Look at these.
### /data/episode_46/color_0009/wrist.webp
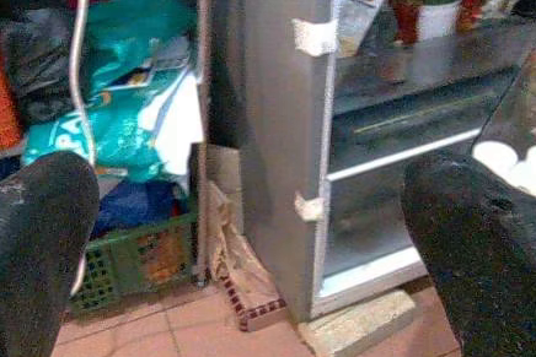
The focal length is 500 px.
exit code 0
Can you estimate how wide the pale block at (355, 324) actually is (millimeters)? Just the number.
77
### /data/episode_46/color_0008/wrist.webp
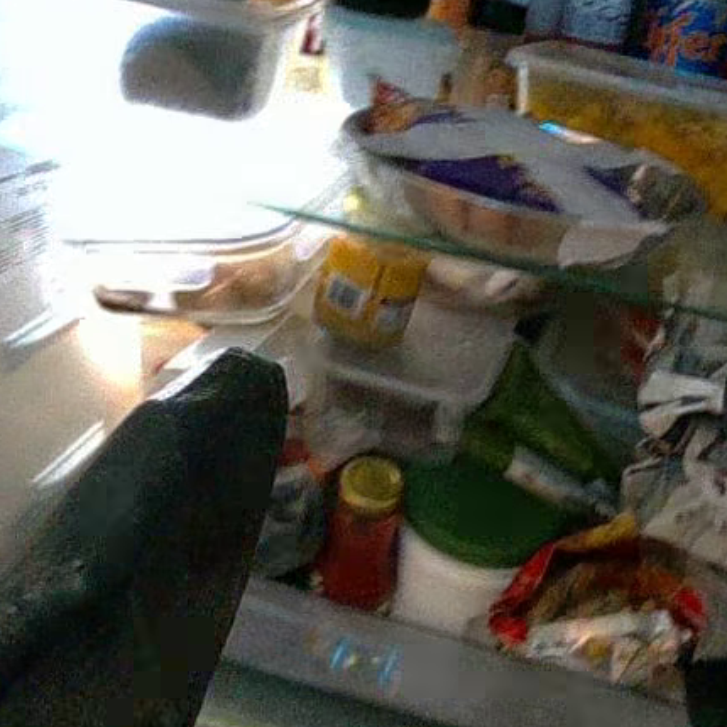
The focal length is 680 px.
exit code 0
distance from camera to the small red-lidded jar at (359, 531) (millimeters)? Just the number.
396
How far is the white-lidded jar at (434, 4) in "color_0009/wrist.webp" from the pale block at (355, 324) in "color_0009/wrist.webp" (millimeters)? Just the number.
550
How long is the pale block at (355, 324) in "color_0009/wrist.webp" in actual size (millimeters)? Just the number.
214
